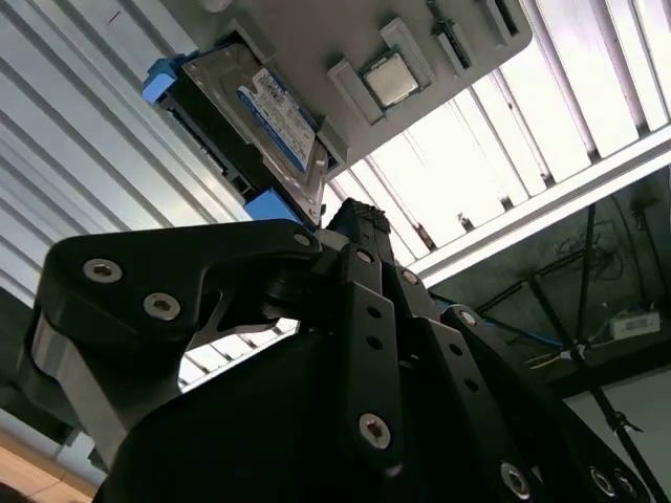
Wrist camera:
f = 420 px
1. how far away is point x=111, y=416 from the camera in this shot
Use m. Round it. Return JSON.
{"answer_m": 0.06}
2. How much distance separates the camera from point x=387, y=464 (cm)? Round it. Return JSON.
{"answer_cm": 6}
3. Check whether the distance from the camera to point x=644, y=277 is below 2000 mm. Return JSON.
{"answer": true}
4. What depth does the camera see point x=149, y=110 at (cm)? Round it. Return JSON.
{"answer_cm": 35}
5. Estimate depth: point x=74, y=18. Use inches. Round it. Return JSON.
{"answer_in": 12}
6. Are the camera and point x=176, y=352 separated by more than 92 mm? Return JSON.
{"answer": false}
